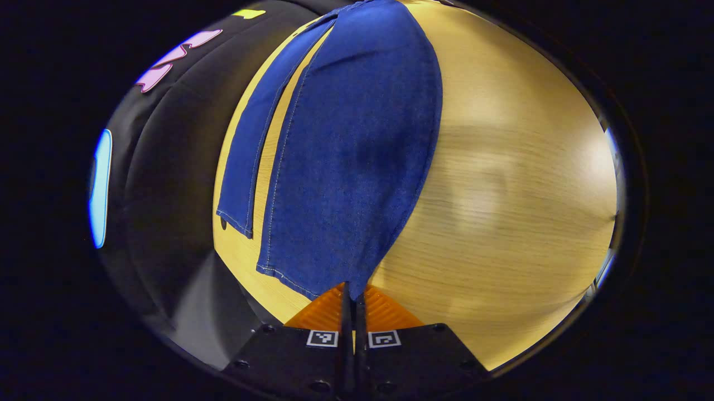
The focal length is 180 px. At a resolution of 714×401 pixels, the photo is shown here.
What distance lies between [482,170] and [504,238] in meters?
0.05

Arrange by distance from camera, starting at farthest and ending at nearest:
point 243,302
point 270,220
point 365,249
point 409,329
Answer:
point 243,302
point 270,220
point 365,249
point 409,329

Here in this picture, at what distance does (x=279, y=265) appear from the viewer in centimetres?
19.6

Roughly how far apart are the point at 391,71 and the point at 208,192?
1.816 ft

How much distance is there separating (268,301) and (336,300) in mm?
229

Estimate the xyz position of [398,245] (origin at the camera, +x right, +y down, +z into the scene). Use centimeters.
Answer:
(3.2, 3.5, 12.7)

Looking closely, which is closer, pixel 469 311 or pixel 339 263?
pixel 469 311

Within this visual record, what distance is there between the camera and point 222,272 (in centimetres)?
40.3

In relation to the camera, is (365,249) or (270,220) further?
(270,220)

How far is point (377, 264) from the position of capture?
134mm

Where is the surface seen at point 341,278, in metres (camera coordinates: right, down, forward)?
(-0.014, 0.077, 0.149)

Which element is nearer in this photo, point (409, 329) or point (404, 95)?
point (409, 329)

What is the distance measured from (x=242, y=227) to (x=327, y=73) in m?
0.30

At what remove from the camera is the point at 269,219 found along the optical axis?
20.3 centimetres

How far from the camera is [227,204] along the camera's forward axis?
0.32 m

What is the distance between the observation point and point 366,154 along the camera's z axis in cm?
13.9

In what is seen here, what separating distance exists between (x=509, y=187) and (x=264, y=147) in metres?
0.30

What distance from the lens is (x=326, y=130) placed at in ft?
0.53

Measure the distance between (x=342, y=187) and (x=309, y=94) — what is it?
14.7 centimetres

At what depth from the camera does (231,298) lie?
1.235 feet

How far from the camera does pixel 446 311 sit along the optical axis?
0.337 ft

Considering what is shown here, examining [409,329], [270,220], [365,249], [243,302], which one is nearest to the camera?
[409,329]

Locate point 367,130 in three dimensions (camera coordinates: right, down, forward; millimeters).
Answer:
(9, -71, 138)
